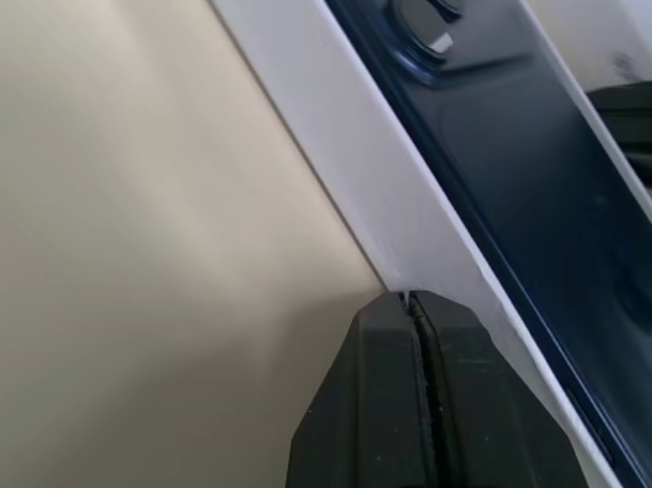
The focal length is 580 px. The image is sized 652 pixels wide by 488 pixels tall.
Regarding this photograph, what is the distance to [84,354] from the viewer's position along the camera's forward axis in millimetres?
75

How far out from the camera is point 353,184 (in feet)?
0.343

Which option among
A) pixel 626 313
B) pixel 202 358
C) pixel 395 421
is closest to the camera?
pixel 395 421

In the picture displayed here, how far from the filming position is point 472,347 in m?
0.072

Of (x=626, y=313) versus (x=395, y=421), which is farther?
(x=626, y=313)

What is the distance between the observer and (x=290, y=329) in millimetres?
94

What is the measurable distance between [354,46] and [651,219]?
0.109m

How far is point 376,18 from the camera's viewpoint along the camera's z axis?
0.105 metres

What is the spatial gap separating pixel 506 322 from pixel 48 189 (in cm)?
7.1

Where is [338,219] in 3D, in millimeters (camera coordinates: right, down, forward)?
(2, -4, 109)

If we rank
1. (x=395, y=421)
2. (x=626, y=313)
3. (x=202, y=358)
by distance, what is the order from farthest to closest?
(x=626, y=313) > (x=202, y=358) > (x=395, y=421)

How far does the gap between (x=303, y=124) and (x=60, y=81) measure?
0.040 metres

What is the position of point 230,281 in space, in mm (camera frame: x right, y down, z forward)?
(-15, 6, 92)

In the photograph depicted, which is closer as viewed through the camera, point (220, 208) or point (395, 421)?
point (395, 421)

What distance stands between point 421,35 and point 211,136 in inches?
1.74

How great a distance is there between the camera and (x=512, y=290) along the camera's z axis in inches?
3.71

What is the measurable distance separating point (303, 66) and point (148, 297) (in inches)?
1.93

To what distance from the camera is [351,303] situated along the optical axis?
0.102 meters

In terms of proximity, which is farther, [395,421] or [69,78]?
[69,78]

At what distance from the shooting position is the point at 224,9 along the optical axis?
0.111 meters

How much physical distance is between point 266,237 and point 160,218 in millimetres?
18

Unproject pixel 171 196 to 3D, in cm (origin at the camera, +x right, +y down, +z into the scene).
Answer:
(-2.4, -0.7, 9.2)

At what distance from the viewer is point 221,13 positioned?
0.366 feet
